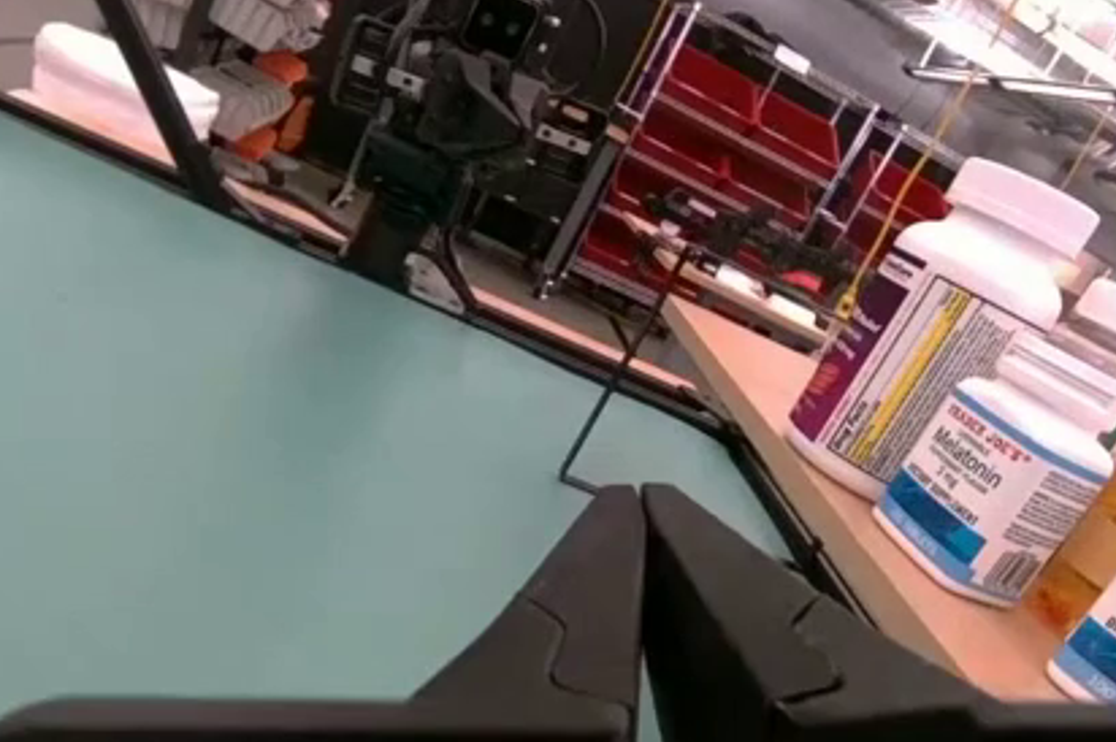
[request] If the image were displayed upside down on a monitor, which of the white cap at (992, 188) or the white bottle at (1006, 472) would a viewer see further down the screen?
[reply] The white cap.
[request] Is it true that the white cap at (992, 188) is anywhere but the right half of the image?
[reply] No.
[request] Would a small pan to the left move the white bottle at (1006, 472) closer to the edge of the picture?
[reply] Yes.
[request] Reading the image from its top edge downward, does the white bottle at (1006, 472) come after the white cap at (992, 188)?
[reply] Yes.
